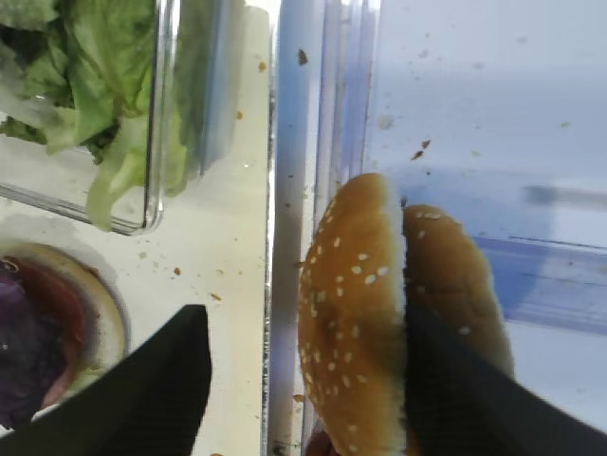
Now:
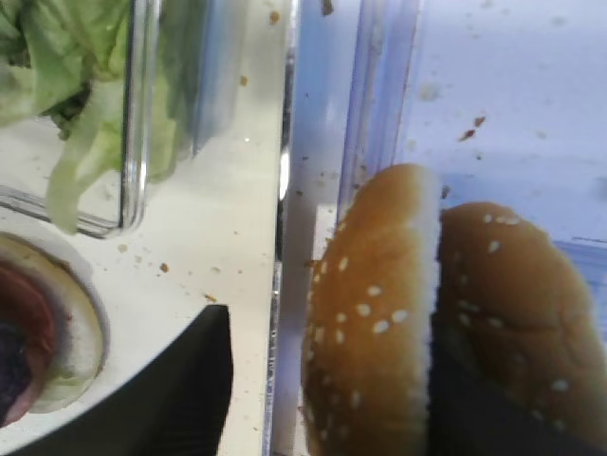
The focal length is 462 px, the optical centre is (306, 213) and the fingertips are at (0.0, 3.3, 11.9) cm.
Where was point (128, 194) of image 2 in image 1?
[150, 202]
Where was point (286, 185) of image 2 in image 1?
[273, 196]
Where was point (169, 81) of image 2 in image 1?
[181, 116]
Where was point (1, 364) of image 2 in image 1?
[42, 349]
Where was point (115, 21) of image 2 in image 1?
[140, 72]
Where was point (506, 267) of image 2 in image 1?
[428, 245]
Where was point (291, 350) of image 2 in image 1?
[284, 342]
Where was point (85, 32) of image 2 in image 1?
[118, 81]
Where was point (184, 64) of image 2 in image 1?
[193, 103]
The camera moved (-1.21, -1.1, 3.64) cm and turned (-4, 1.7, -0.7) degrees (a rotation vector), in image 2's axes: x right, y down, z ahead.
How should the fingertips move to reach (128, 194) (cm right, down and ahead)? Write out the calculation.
Match in image 1: (150, 202)
Lens distortion: small
Without the rotation = (150, 202) rotated by (4, -1.7, 0.7) degrees = (134, 167)
Shift in y = 167 - 194 = -27 px
Pixels from centre = 167 - 213 = -46 px
Depth = (focal length · move down - pixels from centre · move ahead) / shift = (462 · (-1.1) - (-46) · 3.64) / (-27) = (-508.2 - (-167.44)) / (-27) = -340.76 / (-27) = 12.6 cm
Right of the camera = (x - centre x) · depth / focal length = (128 - 306) · 12.6 / 462 = -4.9 cm
Down from the camera = (y - centre y) · depth / focal length = (194 - 213) · 12.6 / 462 = -0.5 cm
Offset = (right, down, depth) - fingertips = (-4.9, -0.5, 12.6) - (0.0, 3.3, 11.9) = (-4.9, -3.8, 0.7) cm
Between the fingers? no
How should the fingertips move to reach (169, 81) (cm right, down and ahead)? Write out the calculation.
Match in image 1: (181, 116)
Lens distortion: small
Without the rotation = (181, 116) rotated by (4, -1.7, 0.7) degrees = (165, 79)
Shift in x = 165 - 169 = -4 px, too small to triangulate
Depth by eye ≈ 13.9 cm
Right of the camera = (x - centre x) · depth / focal length = (169 - 306) · 13.9 / 462 = -4.1 cm
Down from the camera = (y - centre y) · depth / focal length = (81 - 213) · 13.9 / 462 = -4.0 cm
Offset = (right, down, depth) - fingertips = (-4.1, -4.0, 13.9) - (0.0, 3.3, 11.9) = (-4.1, -7.3, 2.0) cm
Between the fingers? no
